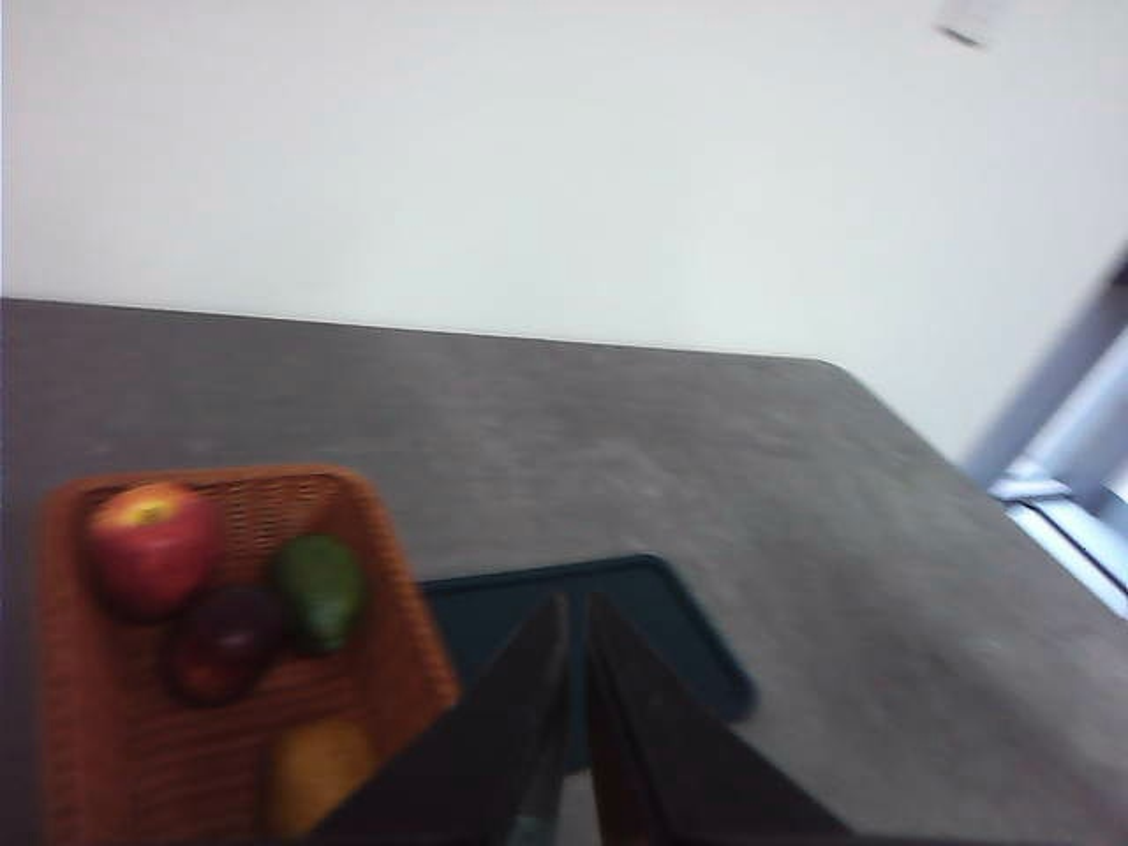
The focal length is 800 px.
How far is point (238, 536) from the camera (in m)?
0.54
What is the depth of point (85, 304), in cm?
71.1
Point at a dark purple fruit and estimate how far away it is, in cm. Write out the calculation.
Location: (230, 635)
Edges: (186, 613), (263, 672)
Size in pixels = √((263 - 186)² + (672 - 613)²) = 97 px
True size ≈ 5.2 cm
Distance from the camera = focal length × true size / size in pixels = 800 × 5.2 / 97 = 42.9 cm
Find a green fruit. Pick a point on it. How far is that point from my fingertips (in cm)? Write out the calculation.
Where the fingertips would meet: at (583, 615), depth ≈ 12.3 cm
Green fruit: at (314, 571), depth ≈ 48.5 cm
Forward = object depth - fingertip depth = 48.5 - 12.3 = 36.2 cm
Right of the fingertips ≈ -16.0 cm
Down from the fingertips ≈ 6.0 cm
Straight-line distance = √(forward² + right² + down²) = √(36.2² + (-16.0)² + 6.0²) = 40.0 cm
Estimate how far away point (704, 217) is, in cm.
95.0
